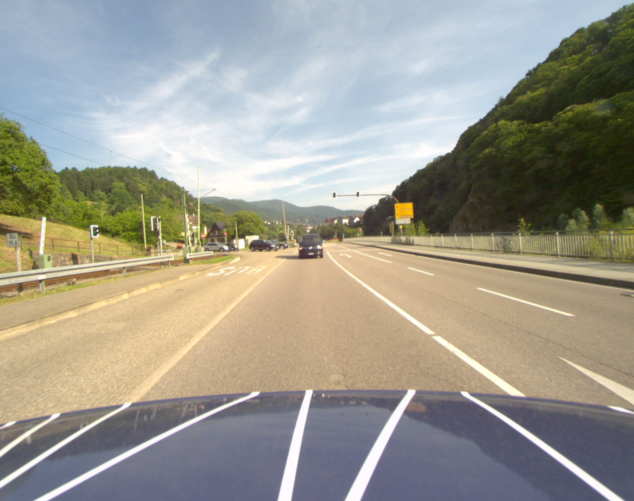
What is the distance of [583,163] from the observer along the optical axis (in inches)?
3138

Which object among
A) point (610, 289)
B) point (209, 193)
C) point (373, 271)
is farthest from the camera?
point (209, 193)

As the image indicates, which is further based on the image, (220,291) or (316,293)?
(220,291)

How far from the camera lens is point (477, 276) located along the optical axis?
40.1ft

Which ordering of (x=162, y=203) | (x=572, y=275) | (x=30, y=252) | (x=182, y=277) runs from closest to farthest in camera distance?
(x=572, y=275) → (x=182, y=277) → (x=30, y=252) → (x=162, y=203)

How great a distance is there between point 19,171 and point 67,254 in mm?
6239

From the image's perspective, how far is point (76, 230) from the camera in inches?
1518

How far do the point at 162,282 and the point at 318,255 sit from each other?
1452 cm

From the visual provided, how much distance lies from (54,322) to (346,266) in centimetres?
1309

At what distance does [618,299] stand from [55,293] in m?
15.9

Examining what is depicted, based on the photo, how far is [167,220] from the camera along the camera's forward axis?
244 feet

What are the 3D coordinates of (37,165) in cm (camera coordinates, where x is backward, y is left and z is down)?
(-2091, 2002, -607)

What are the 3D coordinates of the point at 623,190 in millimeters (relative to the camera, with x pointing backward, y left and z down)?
(-70928, -70354, -13812)

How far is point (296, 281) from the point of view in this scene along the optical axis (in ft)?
39.3

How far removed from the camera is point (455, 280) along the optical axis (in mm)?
11389

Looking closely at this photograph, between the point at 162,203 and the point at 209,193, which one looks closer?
the point at 209,193

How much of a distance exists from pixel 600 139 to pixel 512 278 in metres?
89.2

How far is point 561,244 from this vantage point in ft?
44.9

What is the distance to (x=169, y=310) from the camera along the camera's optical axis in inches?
295

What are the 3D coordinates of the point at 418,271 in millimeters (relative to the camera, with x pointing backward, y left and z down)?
(-14124, -4680, 947)

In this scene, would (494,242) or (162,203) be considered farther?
(162,203)

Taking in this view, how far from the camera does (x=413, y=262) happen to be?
18.4 m

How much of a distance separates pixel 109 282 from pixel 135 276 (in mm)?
1833
